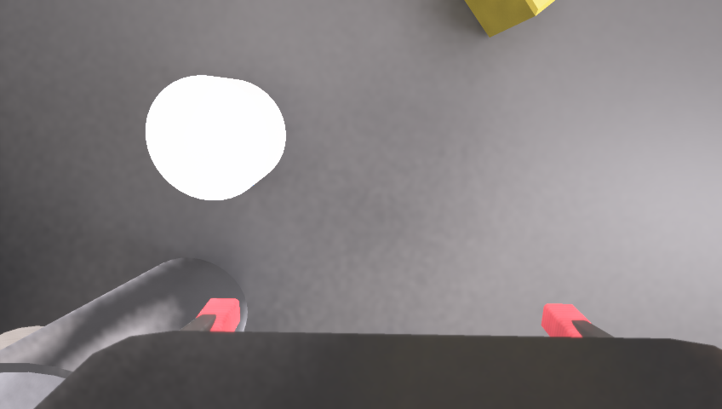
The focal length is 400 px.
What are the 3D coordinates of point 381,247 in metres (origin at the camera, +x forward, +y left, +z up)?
(0.209, -0.011, -0.023)

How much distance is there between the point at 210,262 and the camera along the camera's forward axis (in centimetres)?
21.3

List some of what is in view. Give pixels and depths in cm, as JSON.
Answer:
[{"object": "cup", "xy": [110, 323], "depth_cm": 13.5}, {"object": "cylinder", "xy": [214, 135], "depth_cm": 16.1}]

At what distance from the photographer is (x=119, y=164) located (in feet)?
0.654

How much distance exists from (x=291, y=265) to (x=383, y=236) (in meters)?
0.052

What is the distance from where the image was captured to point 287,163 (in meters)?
0.198

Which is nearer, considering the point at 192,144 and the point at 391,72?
the point at 192,144

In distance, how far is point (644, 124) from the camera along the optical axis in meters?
0.191

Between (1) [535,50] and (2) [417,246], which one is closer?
(1) [535,50]

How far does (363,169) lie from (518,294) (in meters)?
0.109

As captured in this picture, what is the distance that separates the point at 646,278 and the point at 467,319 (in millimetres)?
98

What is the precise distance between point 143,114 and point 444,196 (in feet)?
0.505

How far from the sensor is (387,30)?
0.181 metres

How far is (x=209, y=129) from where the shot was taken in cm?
16.1

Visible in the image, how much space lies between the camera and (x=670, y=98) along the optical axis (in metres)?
0.188

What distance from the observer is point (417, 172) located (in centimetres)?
19.9

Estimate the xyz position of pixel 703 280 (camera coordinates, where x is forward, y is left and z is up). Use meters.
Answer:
(0.212, -0.183, -0.041)

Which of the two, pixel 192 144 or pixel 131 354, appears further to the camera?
pixel 192 144
